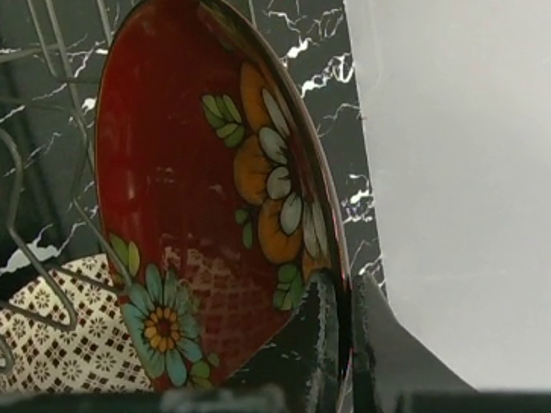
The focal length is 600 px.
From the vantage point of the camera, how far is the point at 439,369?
79mm

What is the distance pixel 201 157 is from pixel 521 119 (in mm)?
376

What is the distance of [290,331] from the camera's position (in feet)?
0.32

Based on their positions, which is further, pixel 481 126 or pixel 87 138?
pixel 481 126

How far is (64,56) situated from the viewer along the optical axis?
313 millimetres

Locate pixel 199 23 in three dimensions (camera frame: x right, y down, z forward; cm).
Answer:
(-2.0, -5.0, 16.5)

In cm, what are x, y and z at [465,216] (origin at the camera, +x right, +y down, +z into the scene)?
(18.6, 1.0, 56.5)

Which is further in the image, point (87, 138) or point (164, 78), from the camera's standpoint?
point (87, 138)

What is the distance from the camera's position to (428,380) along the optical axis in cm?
7.4

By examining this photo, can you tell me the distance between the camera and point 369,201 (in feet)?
2.01

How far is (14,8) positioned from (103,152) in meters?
0.12

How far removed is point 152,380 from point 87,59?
17.8 cm

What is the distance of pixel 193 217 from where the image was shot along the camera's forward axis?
207 millimetres

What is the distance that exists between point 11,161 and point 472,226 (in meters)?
0.42

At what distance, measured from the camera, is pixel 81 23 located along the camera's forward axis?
0.32 meters

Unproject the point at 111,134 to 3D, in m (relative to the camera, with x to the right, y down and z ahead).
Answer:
(-0.057, -0.025, 0.217)

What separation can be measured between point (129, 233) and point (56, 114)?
0.390ft

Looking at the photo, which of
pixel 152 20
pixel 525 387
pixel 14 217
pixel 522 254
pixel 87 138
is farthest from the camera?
pixel 525 387

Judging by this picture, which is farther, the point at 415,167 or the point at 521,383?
the point at 521,383

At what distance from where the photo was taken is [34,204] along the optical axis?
1.033 feet

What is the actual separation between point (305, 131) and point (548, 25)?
38.6cm

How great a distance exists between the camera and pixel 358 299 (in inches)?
4.41

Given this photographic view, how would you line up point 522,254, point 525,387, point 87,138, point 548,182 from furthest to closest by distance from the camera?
point 525,387 > point 522,254 > point 548,182 > point 87,138
